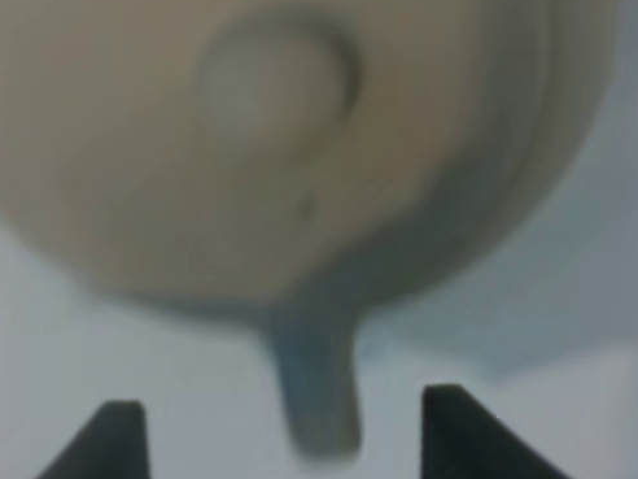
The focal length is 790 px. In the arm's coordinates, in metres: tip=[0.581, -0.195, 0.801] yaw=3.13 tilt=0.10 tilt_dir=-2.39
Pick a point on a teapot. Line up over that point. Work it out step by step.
Teapot: at (223, 101)
Going straight down, the gripper lands at: (237, 301)
Gap right in the image ≈ -0.003 m
Gap up in the image ≈ 0.042 m
Image right, in the arm's axes = (cos(yaw), sin(yaw)) = (cos(3.13), sin(3.13)) = (-1.000, 0.012)
Image up, in the arm's axes = (-sin(yaw), cos(yaw)) = (-0.012, -1.000)
Move = gap right × image right + gap up × image up = -0.003 × (-1.000, 0.012) + 0.042 × (-0.012, -1.000) = (0.002, -0.042) m
Target = tip + move = (0.581, -0.195) + (0.002, -0.042) = (0.583, -0.237) m
Distance to move = √(0.002² + (-0.042)²) = 0.042 m
Lined up to begin with (within 0.02 m)? 0.042 ≥ 0.02, so no
